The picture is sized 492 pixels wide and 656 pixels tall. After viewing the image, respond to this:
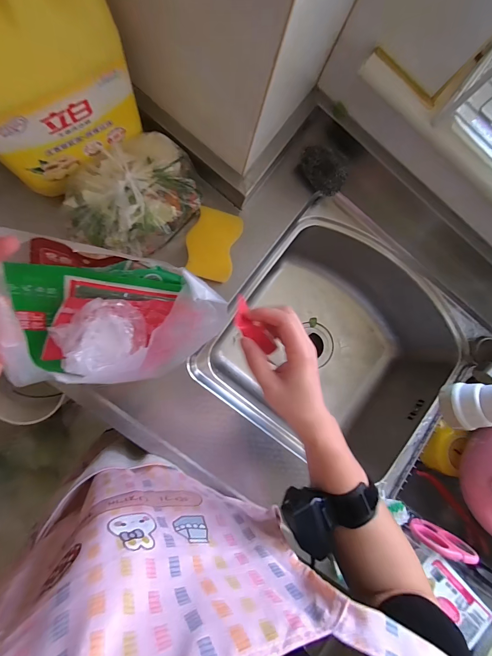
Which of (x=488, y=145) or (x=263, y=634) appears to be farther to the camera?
(x=488, y=145)

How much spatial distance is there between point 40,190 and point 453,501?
904 millimetres

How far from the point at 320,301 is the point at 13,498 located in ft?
3.85

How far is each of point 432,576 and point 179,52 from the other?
32.86 inches

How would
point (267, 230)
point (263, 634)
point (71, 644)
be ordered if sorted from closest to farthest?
1. point (71, 644)
2. point (263, 634)
3. point (267, 230)

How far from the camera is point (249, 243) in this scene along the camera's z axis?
51.4 centimetres

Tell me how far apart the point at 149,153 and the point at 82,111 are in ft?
0.32

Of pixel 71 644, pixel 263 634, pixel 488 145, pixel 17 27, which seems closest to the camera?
pixel 71 644

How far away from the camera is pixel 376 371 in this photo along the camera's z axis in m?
0.73

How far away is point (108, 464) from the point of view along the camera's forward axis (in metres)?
0.44

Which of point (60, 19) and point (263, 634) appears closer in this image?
point (263, 634)

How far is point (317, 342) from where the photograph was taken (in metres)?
0.74

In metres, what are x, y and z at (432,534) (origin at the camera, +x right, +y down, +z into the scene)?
(0.299, 0.332, 0.504)

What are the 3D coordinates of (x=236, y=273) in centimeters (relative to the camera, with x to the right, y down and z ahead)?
(-1.6, -8.8, 50.9)

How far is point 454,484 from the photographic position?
2.030 ft

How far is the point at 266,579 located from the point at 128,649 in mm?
117

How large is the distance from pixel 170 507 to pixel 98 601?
0.424 ft

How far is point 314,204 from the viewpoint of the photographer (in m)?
0.53

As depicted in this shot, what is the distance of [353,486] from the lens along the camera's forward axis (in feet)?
1.00

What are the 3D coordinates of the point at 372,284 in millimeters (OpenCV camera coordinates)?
(266, -91, 658)

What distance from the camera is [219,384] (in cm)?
50.9

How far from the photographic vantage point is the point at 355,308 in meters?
0.74

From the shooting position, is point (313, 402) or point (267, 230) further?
point (267, 230)
